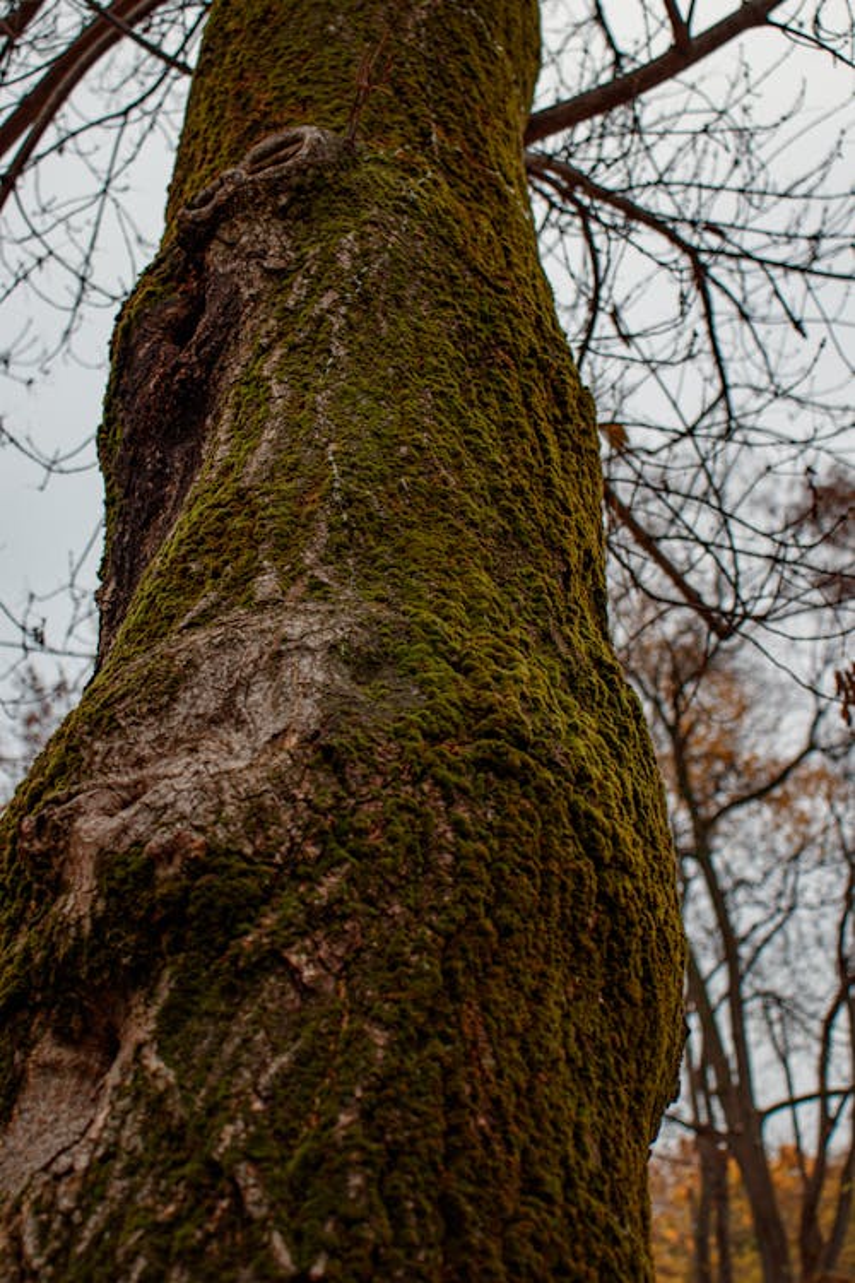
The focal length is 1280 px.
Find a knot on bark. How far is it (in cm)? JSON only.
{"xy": [260, 177], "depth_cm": 125.7}
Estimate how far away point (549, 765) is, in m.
0.95
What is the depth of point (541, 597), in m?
1.07
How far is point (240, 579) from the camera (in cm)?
102.5
